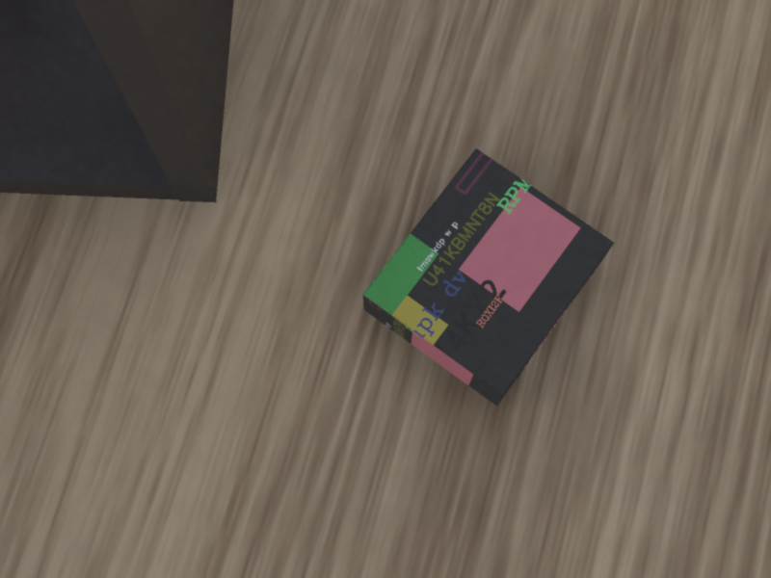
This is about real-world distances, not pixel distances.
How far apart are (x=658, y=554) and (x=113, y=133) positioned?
295 millimetres

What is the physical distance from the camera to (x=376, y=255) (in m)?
0.492

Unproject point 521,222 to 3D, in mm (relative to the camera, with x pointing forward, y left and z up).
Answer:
(467, -57, 28)

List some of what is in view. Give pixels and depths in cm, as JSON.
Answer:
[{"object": "box", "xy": [486, 275], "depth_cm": 46.1}]

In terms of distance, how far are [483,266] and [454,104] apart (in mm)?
91

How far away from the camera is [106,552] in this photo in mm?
459

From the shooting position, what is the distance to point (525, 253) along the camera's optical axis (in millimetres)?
463

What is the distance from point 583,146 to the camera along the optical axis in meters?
0.506

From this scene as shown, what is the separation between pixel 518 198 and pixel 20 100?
0.224m

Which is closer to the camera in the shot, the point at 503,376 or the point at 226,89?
the point at 503,376

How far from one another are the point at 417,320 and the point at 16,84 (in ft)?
0.688

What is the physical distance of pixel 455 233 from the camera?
465 millimetres

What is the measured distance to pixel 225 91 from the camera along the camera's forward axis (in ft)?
1.680

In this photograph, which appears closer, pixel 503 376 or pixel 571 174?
pixel 503 376

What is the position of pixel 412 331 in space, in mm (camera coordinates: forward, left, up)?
(458, -11, -18)

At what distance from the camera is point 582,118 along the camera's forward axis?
50.9 centimetres

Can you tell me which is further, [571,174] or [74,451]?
[571,174]

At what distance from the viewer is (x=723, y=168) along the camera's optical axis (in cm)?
50.3
